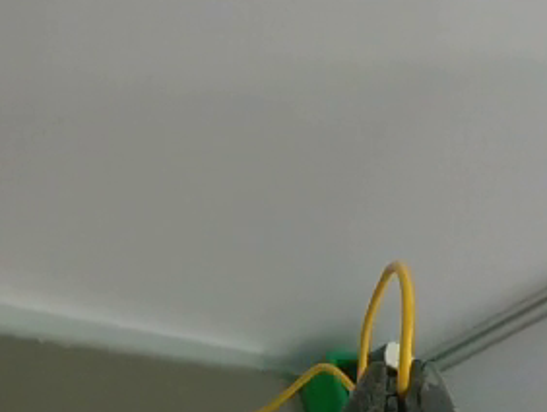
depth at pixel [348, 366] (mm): 902
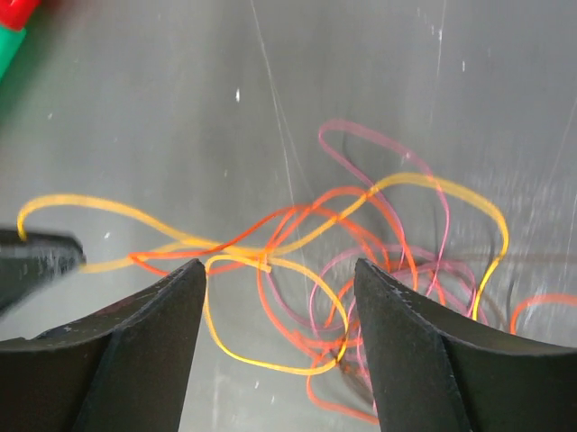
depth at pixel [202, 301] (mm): 142
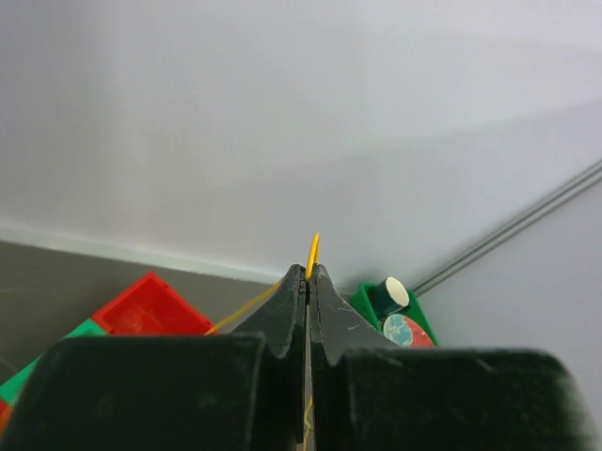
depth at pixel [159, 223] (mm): 647
